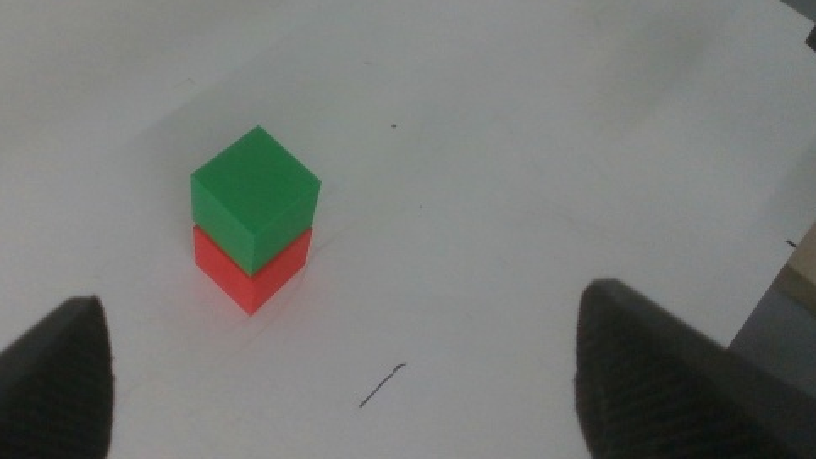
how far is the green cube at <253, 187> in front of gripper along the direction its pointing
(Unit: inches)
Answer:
10.4 in
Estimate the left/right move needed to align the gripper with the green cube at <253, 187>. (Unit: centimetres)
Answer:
4.0 cm left
